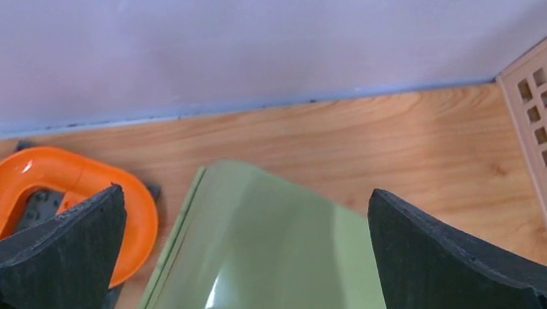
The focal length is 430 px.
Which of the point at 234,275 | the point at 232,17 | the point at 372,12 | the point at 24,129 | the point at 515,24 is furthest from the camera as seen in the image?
the point at 24,129

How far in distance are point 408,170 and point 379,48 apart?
121 millimetres

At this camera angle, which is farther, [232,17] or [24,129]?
[24,129]

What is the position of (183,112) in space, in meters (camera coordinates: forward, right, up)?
(0.389, -0.084, 0.039)

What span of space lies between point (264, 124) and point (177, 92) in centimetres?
8.6

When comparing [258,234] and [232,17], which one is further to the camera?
[232,17]

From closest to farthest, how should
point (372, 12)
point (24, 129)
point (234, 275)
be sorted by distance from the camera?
point (234, 275) → point (372, 12) → point (24, 129)

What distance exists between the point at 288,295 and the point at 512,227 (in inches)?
12.43

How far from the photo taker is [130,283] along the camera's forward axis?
339 mm

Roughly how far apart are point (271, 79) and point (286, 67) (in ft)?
0.074

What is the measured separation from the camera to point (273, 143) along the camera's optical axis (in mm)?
391

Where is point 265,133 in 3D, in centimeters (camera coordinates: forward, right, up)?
(39.2, -0.8, 1.9)

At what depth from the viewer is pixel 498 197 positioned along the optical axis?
0.404 meters

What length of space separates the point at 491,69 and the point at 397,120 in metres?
0.105

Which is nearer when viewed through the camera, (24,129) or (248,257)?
(248,257)

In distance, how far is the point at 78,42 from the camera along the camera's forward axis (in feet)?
0.868

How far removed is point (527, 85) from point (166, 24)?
0.343 metres

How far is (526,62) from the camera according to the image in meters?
0.398

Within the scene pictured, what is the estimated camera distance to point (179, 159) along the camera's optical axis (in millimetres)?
374

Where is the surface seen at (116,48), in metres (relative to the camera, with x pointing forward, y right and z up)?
(0.279, -0.106, 0.071)

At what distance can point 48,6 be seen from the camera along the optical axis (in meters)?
0.227

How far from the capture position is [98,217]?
120mm

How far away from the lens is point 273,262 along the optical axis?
163 mm
